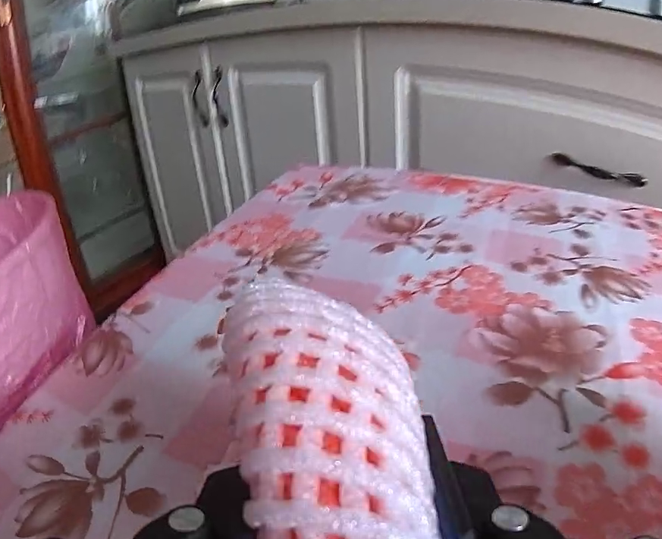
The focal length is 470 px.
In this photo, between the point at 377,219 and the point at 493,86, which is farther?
the point at 493,86

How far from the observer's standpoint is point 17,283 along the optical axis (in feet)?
0.808

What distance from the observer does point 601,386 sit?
21.1 cm

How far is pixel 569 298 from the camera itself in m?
0.280

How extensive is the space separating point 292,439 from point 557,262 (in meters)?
0.300

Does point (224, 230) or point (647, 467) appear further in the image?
point (224, 230)

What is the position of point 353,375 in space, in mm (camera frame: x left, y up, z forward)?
(-5, -21, 94)

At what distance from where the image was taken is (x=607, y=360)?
22.7cm

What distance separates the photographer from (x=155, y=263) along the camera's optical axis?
4.954 feet

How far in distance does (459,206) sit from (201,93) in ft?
2.416

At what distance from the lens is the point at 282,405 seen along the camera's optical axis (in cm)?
8.5

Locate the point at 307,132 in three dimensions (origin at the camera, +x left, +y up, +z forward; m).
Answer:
(0.043, 0.248, 0.821)

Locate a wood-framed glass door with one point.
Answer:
(79, 45)

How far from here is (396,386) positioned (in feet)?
0.317

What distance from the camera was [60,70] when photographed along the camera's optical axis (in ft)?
3.608

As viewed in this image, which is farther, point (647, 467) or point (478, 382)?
point (478, 382)

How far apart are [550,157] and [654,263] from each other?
294 millimetres

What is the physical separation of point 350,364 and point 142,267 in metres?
1.517

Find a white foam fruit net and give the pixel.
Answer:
[337,425]
